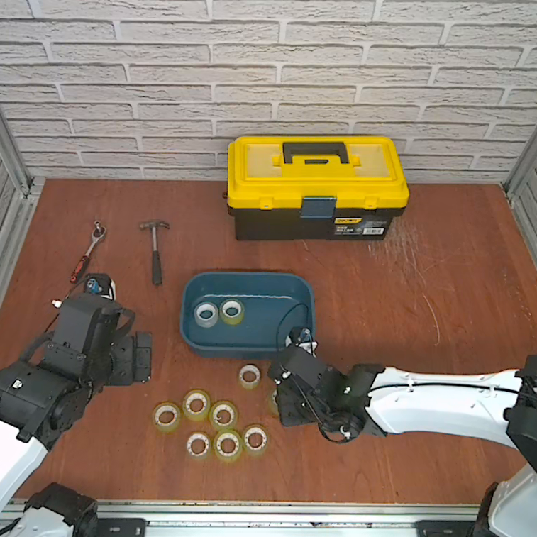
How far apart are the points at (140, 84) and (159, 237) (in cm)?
32.6
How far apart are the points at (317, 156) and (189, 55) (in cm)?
32.4
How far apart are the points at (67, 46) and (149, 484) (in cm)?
81.1
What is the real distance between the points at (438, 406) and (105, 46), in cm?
86.0
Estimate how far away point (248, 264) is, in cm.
108.8
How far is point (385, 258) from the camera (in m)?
1.09
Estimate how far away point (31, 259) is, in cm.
108.6
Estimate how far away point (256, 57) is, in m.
1.02
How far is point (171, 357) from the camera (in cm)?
94.8
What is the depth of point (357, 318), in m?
1.00
